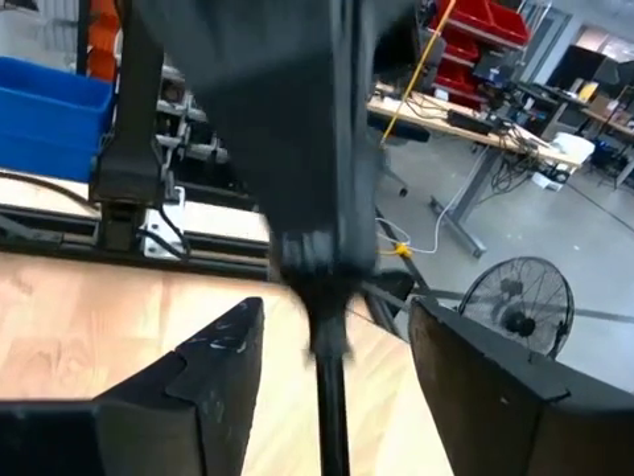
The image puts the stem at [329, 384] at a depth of 0.09 m.
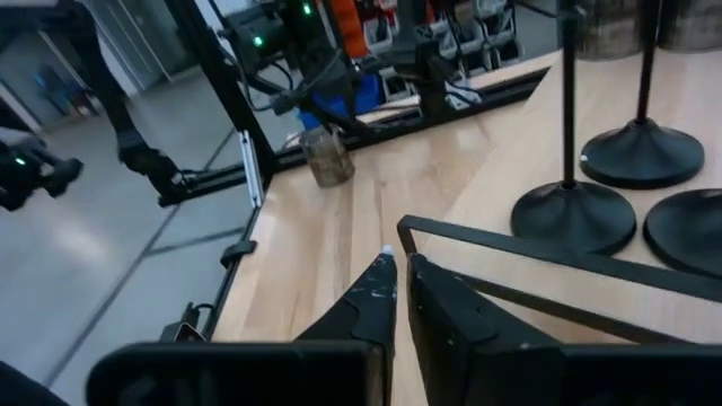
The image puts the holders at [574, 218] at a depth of 0.21 m.
